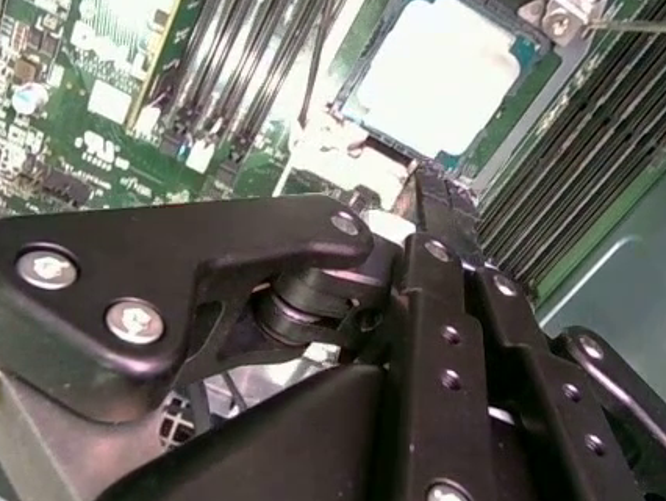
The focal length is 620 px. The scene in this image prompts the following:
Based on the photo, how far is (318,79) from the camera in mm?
212

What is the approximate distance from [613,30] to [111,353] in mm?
188

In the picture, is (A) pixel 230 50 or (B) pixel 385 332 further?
(A) pixel 230 50

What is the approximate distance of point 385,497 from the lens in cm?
6.3

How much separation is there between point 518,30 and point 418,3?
0.110 feet

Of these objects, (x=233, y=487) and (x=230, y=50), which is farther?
(x=230, y=50)

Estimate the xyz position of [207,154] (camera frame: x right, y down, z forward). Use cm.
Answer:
(-4.2, -3.3, 21.5)

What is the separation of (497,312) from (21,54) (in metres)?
0.19

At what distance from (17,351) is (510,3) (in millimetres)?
177

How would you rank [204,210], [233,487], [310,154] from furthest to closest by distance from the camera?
[310,154]
[204,210]
[233,487]

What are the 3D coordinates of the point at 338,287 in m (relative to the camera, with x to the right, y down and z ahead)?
(0.001, 0.006, 0.109)

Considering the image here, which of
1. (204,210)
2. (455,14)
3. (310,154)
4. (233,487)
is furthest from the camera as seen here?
(310,154)

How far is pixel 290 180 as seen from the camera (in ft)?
0.78

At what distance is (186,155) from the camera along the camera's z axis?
0.23m

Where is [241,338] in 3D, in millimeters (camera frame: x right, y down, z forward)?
(-16, 15, 108)

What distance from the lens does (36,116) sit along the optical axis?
0.23 meters

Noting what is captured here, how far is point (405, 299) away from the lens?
0.10 meters

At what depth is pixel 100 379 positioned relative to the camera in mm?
67

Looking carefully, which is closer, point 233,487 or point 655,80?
point 233,487

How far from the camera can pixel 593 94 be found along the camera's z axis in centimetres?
20.4

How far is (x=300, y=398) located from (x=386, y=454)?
0.01 metres

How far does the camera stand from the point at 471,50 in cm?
19.6

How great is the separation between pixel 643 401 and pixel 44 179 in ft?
0.74
